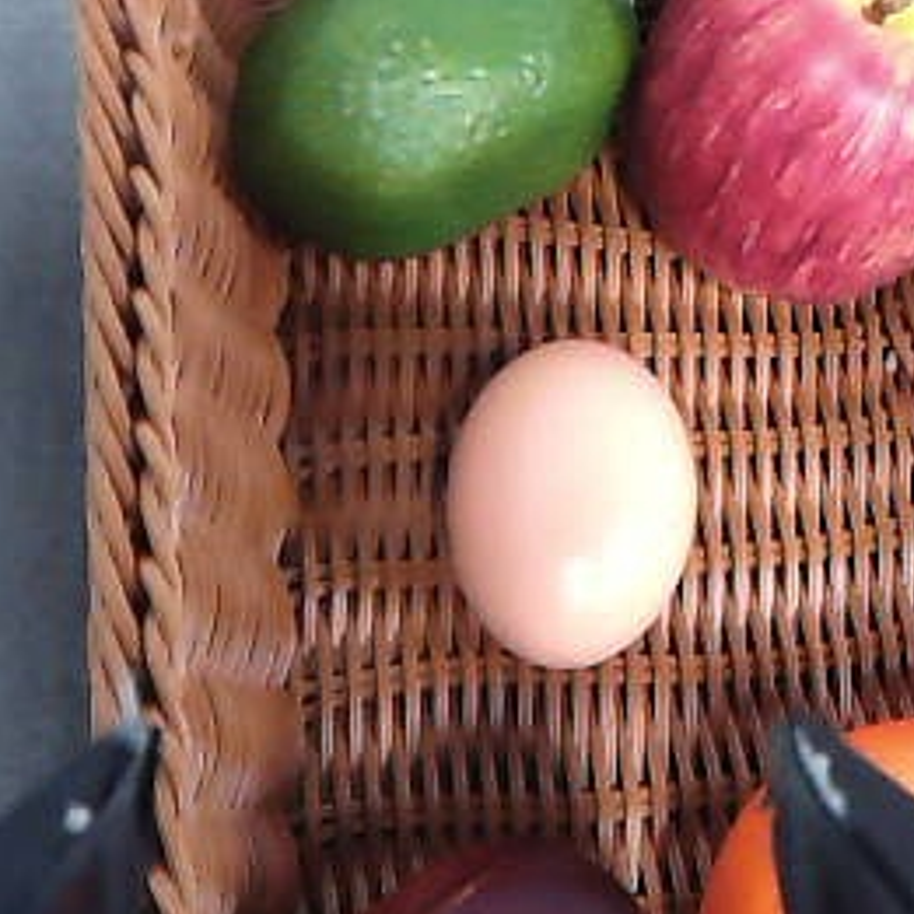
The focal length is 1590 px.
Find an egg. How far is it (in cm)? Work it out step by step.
Pixel: (572, 499)
Edges: (572, 341), (572, 667)
Apparent span = 667 - 341 = 326 px
Physical span ~ 5.8 cm
Distance from the camera = focal length * physical span / apparent span = 1590 * 5.8 / 326 = 28.3 cm
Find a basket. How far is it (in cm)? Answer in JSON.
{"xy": [194, 460], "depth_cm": 24.7}
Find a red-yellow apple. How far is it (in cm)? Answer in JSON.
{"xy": [838, 89], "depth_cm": 27.0}
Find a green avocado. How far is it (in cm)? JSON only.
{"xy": [435, 82], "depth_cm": 27.0}
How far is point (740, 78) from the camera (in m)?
0.277
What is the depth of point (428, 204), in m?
0.280
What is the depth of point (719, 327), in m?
0.333
